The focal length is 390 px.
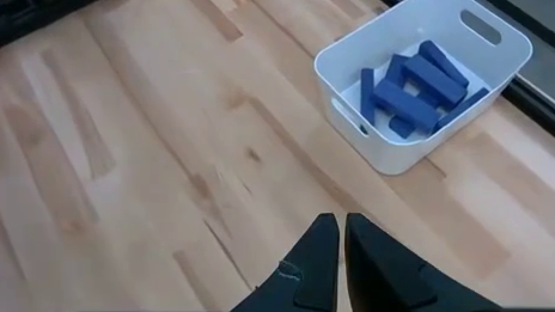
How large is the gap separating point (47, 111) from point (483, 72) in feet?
1.742

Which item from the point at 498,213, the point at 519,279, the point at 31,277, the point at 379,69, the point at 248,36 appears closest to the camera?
the point at 519,279

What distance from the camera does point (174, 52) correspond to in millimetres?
534

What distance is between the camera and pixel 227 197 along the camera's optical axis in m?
0.420

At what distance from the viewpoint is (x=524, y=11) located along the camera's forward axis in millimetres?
1608

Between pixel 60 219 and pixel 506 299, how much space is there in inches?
17.95

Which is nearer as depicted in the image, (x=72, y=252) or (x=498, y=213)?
(x=498, y=213)

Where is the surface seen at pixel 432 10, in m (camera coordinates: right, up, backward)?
(0.181, 0.170, -0.443)

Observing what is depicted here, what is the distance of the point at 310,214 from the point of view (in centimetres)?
39.9

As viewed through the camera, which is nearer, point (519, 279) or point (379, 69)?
point (519, 279)

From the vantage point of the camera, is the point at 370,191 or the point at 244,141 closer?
the point at 370,191

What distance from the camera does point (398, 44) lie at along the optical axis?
46.0 cm

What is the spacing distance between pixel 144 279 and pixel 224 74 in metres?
0.260

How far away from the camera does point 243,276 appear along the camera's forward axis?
1.238 ft

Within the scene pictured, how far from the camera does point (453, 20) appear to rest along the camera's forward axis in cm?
43.7

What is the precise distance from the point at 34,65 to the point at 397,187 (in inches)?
19.74

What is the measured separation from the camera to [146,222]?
1.371 ft

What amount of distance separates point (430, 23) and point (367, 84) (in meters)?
0.111

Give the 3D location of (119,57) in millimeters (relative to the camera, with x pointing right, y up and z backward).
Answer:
(-210, 130, -540)

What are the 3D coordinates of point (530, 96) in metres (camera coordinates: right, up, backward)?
(0.286, 0.068, -0.417)

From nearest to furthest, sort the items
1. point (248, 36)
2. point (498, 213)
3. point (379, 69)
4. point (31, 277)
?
point (498, 213), point (31, 277), point (379, 69), point (248, 36)

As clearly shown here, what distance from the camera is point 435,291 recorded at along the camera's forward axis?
6.2 centimetres

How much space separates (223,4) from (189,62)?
4.45 inches
